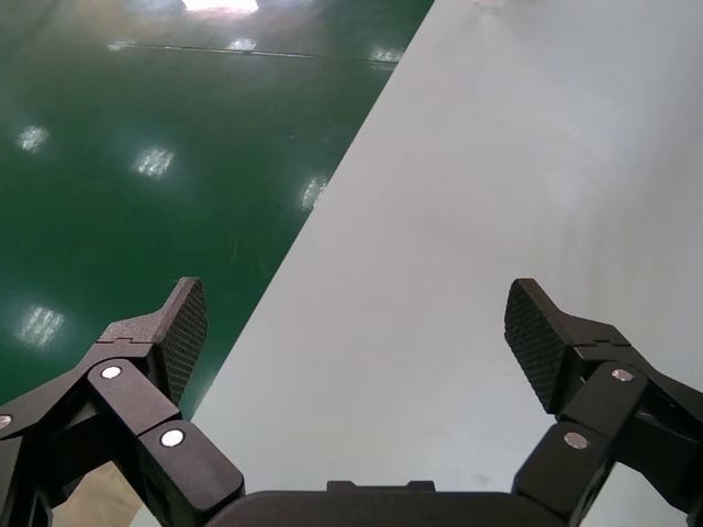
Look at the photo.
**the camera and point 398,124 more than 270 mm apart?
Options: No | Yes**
Yes

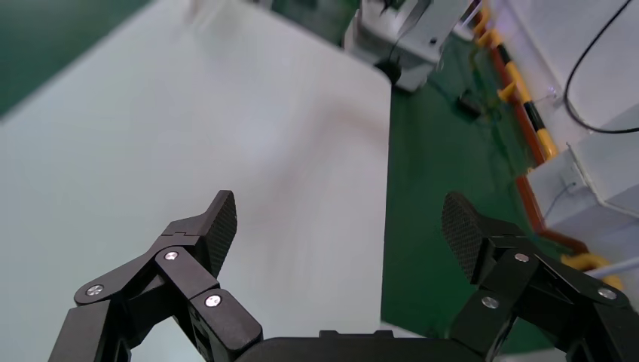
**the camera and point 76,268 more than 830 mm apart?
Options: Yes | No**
No

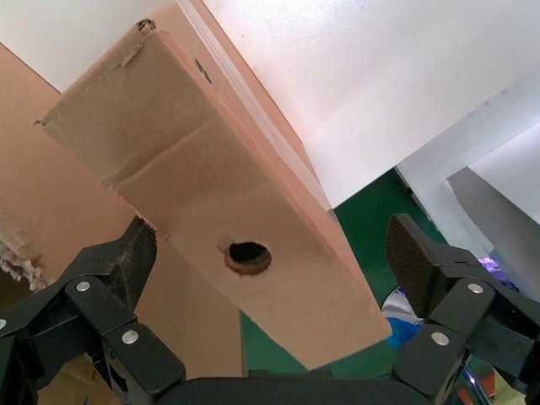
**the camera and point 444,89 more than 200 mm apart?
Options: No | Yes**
Yes

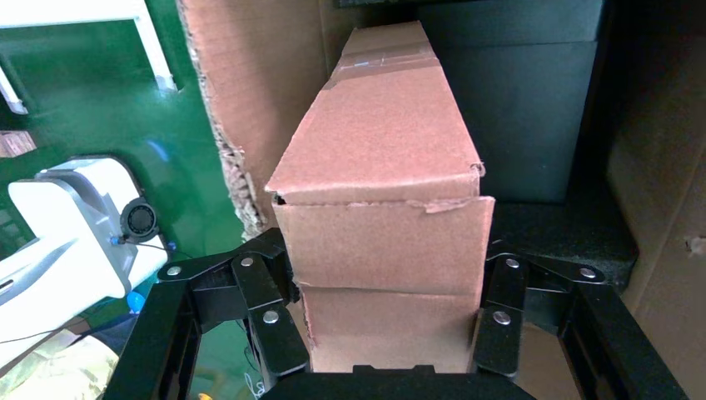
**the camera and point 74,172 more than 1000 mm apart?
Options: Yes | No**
Yes

